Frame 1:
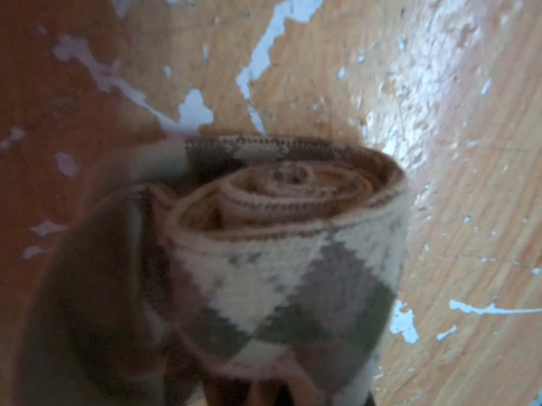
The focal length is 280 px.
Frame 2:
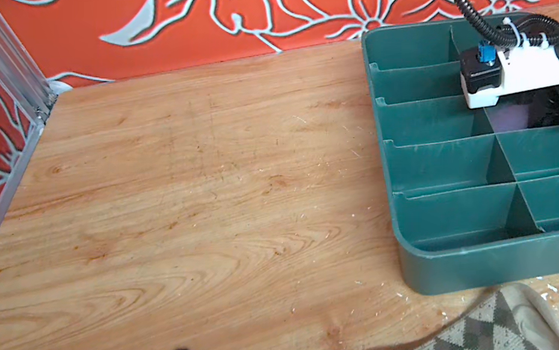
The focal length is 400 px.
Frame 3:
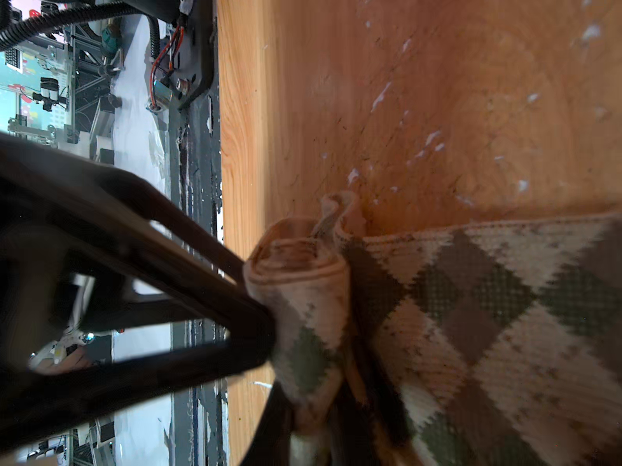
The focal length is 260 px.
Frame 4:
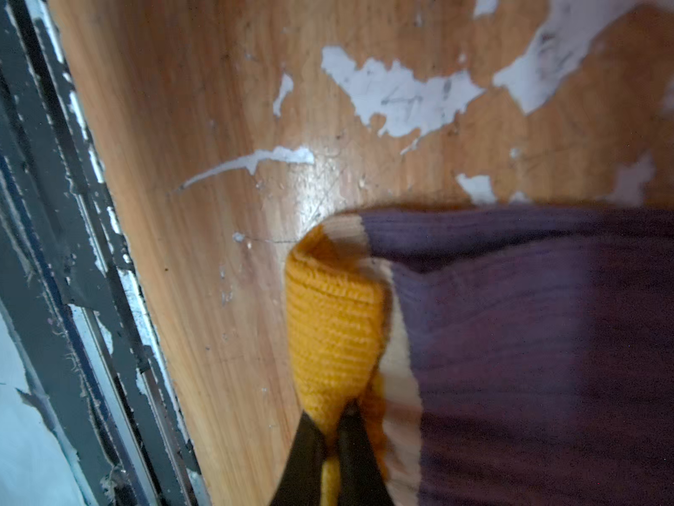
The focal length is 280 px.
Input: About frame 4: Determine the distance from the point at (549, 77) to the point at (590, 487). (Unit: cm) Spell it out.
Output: Ten centimetres
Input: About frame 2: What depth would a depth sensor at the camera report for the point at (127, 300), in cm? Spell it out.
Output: Forty-three centimetres
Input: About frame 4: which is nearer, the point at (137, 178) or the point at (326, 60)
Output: The point at (326, 60)
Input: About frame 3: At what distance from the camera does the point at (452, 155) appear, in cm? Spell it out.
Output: Nine centimetres
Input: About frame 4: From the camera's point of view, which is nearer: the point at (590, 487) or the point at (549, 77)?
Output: The point at (549, 77)
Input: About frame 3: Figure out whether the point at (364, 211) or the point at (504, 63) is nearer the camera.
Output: The point at (504, 63)
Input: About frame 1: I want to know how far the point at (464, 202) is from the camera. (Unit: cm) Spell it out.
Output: Nine centimetres
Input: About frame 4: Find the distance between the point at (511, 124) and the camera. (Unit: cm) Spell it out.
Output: Six centimetres
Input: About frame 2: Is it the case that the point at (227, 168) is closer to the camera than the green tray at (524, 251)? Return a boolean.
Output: False
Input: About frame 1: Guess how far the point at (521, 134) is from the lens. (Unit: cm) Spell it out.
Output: Eight centimetres
